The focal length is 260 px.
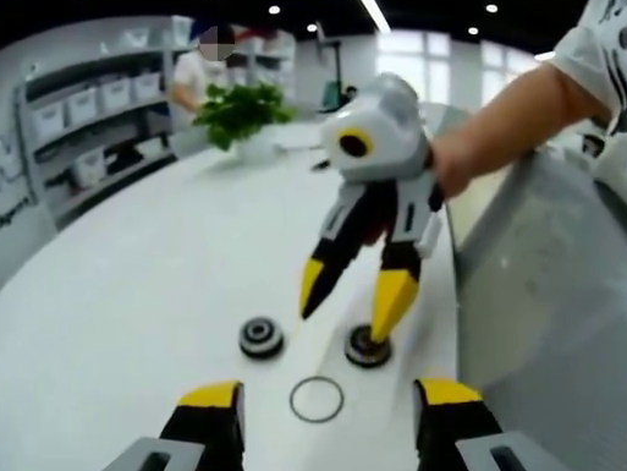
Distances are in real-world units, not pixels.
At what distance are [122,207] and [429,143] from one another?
0.875m

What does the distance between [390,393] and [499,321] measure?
141 mm

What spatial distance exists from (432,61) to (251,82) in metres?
2.917

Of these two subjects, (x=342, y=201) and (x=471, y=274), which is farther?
(x=471, y=274)

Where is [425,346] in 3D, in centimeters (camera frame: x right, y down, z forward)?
(10.7, 10.4, 21.3)

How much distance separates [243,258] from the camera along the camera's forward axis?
36.5cm

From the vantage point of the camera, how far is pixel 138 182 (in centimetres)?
95.1

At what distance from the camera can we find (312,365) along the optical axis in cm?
21.1

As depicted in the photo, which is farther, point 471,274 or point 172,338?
point 471,274

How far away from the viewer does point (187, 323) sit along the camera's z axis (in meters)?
0.262

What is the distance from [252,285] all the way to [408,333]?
0.630 ft

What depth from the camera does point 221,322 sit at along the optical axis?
0.262 metres

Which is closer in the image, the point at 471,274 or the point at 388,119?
the point at 388,119

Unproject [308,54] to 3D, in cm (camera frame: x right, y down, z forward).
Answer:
(-12.3, -326.9, 386.2)

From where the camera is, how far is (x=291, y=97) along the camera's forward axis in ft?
12.420

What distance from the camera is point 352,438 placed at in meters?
0.148

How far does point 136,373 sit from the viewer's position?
0.654ft

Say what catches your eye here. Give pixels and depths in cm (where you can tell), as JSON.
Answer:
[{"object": "ring", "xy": [296, 398]}, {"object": "wheels", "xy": [259, 338], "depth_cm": 21.7}]
